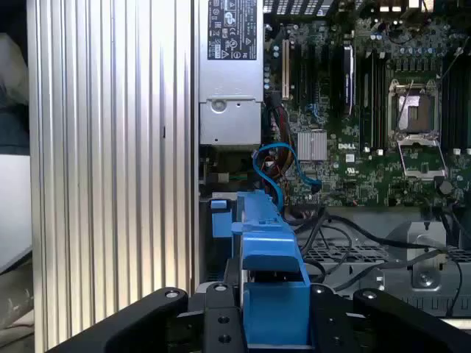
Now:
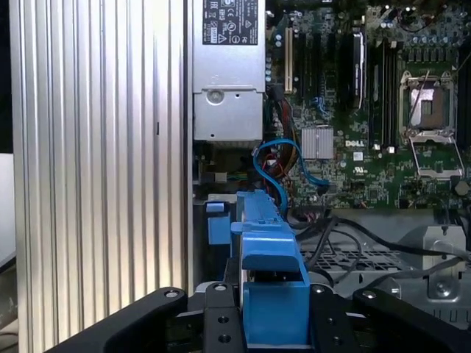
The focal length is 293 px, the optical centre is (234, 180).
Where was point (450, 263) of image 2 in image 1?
[430, 254]
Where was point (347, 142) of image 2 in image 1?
[340, 145]
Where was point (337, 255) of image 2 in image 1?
[330, 249]
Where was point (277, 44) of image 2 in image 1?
[275, 54]
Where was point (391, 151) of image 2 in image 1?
[380, 154]
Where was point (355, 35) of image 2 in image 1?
[345, 48]
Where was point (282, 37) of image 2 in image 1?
[279, 48]
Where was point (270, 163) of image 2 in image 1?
[268, 165]
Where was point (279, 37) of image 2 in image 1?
[276, 48]
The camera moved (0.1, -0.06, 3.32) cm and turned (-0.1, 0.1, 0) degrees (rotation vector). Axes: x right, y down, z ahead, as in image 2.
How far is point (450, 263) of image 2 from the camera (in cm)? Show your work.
Match in image 1: (430, 254)
Lens distortion: small
Corrected for the turn = (430, 254) rotated by (0.1, -0.1, 0) degrees = (429, 253)
Disparity in x = 429 - 450 = -21 px
Pixels from centre = 429 - 234 = 195 px
Depth = (focal length * move right - pixels from centre * move ahead) / disparity = (293 * 0.1 - 195 * 3.32) / (-21) = (29.3 - 647.4) / (-21) = -618.1 / (-21) = 29.4 cm
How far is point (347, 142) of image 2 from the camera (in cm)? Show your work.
Match in image 1: (340, 145)
Lens distortion: small
Corrected for the turn = (340, 145) rotated by (0.1, -0.1, 0) degrees = (339, 145)
Disparity in x = 339 - 347 = -8 px, too small to triangulate
Depth by eye ~ 40.6 cm
